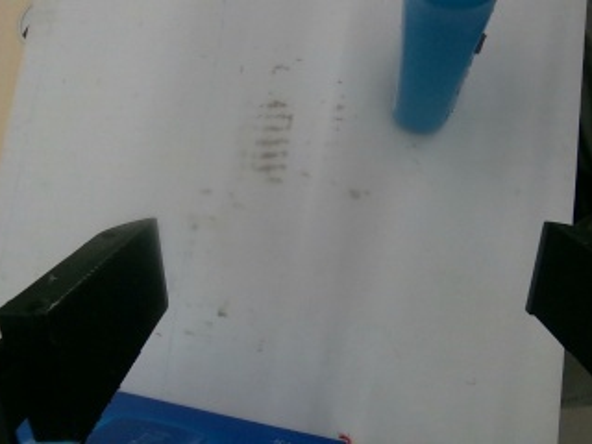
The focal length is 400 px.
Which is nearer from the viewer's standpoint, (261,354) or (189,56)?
(261,354)

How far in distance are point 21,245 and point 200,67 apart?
0.229 meters

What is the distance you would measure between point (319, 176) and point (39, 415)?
0.280m

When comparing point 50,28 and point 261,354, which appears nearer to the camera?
point 261,354

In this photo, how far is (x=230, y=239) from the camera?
335mm

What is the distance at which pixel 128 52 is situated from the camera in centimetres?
37.7

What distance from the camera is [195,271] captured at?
336mm

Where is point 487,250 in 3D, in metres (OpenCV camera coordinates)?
(0.145, 0.022, 0.299)

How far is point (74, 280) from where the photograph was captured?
67 mm

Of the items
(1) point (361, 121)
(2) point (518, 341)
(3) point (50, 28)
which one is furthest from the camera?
(3) point (50, 28)

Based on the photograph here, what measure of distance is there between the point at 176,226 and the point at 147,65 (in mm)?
154

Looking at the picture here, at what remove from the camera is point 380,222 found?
0.315 meters

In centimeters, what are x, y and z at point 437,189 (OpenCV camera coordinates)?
(11.1, -2.5, 31.1)

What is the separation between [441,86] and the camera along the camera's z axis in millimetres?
239

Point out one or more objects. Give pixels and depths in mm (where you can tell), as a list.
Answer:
- bottle [437, 63]: 218 mm
- box [191, 431]

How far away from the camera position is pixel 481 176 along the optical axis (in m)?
0.307

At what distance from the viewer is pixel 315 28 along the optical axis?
347mm

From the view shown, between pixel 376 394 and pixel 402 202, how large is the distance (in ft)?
0.484
